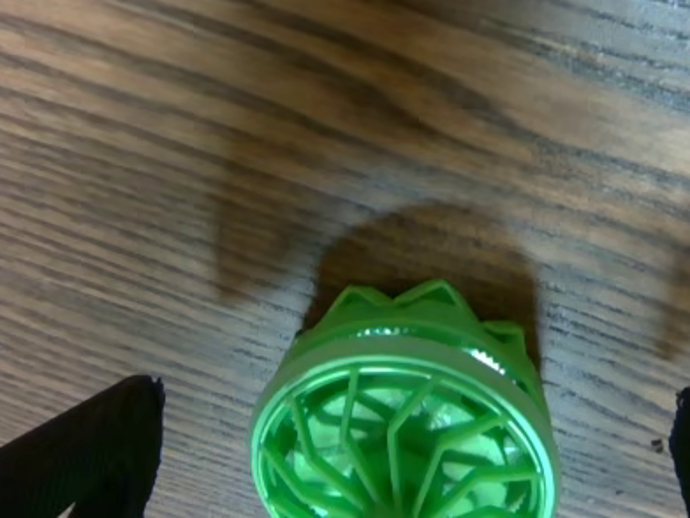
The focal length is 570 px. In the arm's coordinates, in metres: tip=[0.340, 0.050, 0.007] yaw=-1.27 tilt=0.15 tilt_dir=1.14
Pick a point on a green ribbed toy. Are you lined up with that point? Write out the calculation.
Green ribbed toy: at (402, 432)
Spot straight below the gripper: (415, 404)
Offset right in the picture ≈ -0.002 m
Offset up in the picture ≈ 0.002 m
Picture right, in the arm's axes = (cos(yaw), sin(yaw)) = (cos(-1.27), sin(-1.27)) = (0.296, -0.955)
Picture up, in the arm's axes = (-sin(yaw), cos(yaw)) = (0.955, 0.296)
Move = offset right × picture right + offset up × picture up = -0.002 × (0.296, -0.955) + 0.002 × (0.955, 0.296) = (0.001, 0.003) m
Target = tip + move = (0.340, 0.050) + (0.001, 0.003) = (0.341, 0.053) m
Distance to move = √(0.001² + 0.003²) = 0.003 m
Lined up (within 0.02 m)? 0.003 < 0.02, so yes
